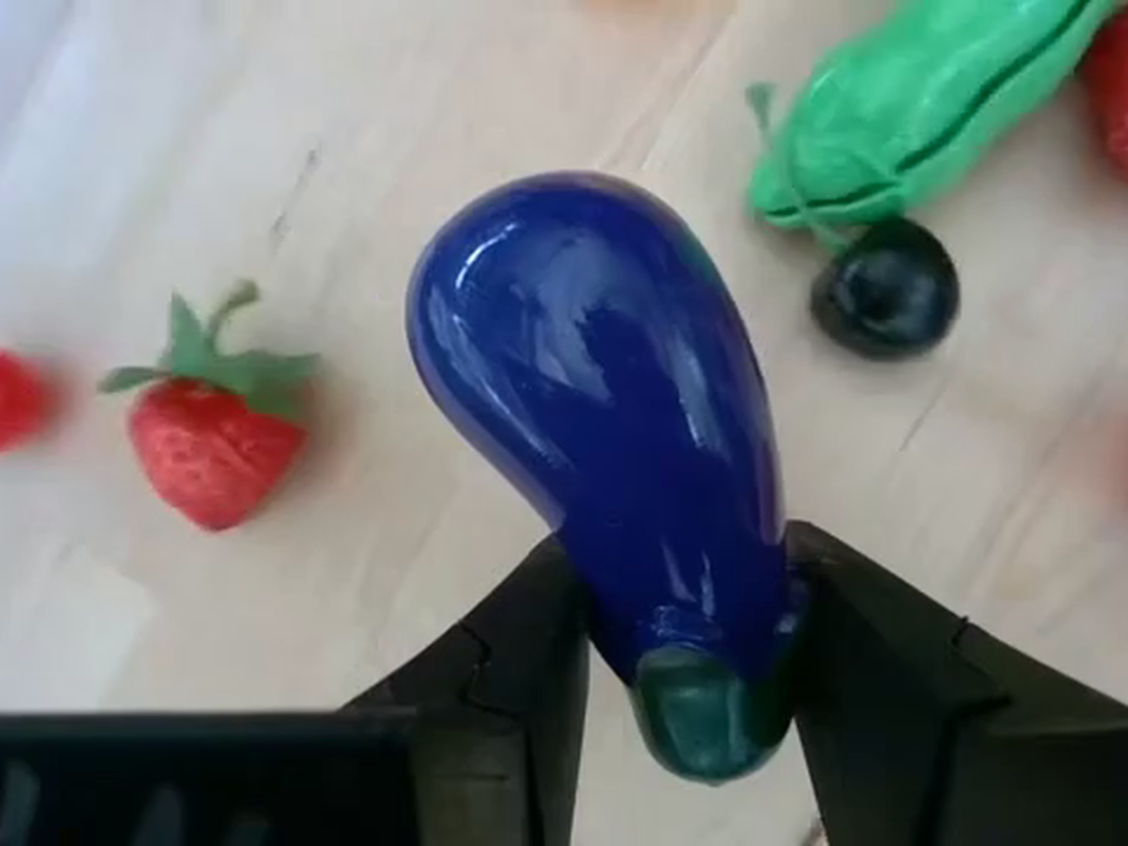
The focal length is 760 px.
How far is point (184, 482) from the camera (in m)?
0.137
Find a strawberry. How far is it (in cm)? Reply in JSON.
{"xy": [217, 414], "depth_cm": 13.8}
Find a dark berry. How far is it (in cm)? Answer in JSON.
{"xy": [884, 297], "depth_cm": 13.1}
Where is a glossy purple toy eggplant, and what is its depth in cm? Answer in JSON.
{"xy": [576, 337], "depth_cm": 7.8}
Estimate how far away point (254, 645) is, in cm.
15.9
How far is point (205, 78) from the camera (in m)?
0.167
